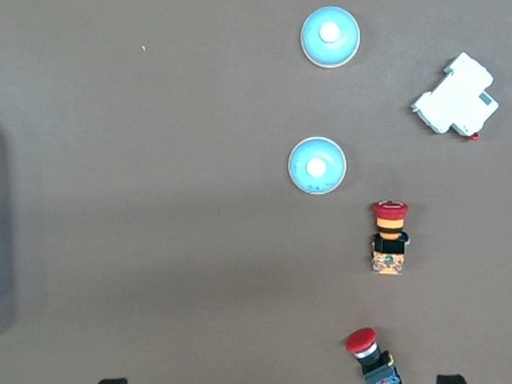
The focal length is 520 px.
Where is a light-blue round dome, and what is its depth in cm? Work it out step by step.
Location: (330, 31)
Endpoints: (330, 7), (330, 66)
Size in pixels = 66 − 7 = 59 px
Physical size ≈ 6.0 cm
Depth = focal length × physical size ÷ size in pixels = 520 × 6.0 ÷ 59 = 52.9 cm
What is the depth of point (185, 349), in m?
0.624
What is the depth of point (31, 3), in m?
0.580
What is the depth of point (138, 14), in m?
0.576
